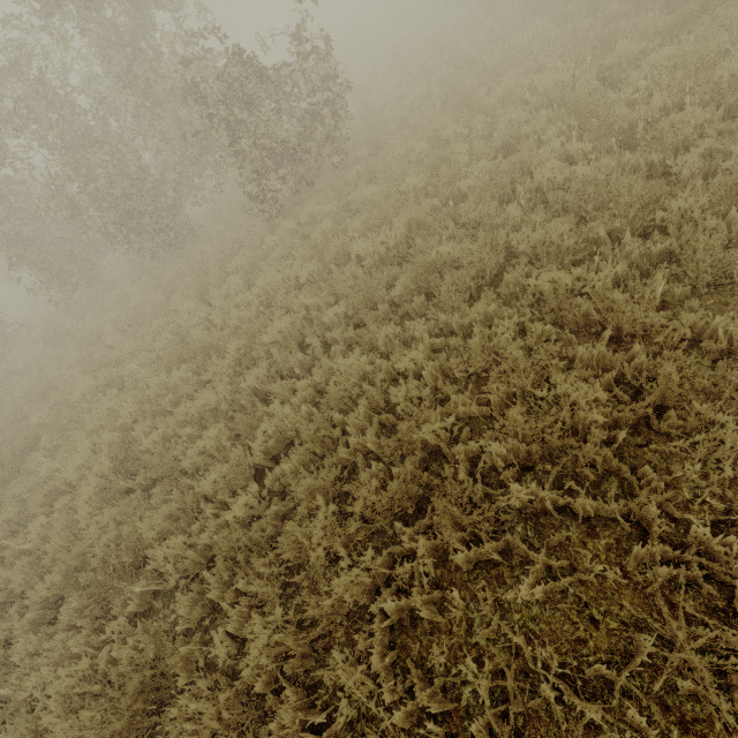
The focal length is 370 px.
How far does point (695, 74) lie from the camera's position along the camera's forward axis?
5.84 m

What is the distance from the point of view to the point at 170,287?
402 inches

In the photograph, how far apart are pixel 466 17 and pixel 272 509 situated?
1728 centimetres

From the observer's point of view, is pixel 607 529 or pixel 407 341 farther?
pixel 407 341

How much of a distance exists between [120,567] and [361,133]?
1188 centimetres

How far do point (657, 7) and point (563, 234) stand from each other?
698cm

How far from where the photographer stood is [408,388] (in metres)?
4.71

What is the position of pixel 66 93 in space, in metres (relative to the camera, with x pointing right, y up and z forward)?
(-8.37, 7.60, 10.20)

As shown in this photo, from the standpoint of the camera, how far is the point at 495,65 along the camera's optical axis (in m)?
9.53

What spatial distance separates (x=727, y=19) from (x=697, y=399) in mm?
7687

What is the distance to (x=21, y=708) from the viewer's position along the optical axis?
13.8ft

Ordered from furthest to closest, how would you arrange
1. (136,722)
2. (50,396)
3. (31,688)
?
(50,396), (31,688), (136,722)

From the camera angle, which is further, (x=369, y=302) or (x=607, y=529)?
(x=369, y=302)

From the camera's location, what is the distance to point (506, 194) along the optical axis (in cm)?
654

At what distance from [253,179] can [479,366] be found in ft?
29.0

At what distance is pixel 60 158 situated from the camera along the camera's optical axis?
10.4 meters

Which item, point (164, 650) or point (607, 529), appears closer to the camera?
point (607, 529)

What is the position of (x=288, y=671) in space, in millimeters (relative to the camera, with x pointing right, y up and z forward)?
(-707, -2671, 3256)

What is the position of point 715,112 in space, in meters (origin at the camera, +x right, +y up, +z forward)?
(4.70, 3.48, 5.01)

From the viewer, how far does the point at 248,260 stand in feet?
29.3

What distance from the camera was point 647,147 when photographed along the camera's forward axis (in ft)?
18.8

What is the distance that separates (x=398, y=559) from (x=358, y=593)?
48 cm

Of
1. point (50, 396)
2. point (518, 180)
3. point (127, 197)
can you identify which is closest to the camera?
point (518, 180)
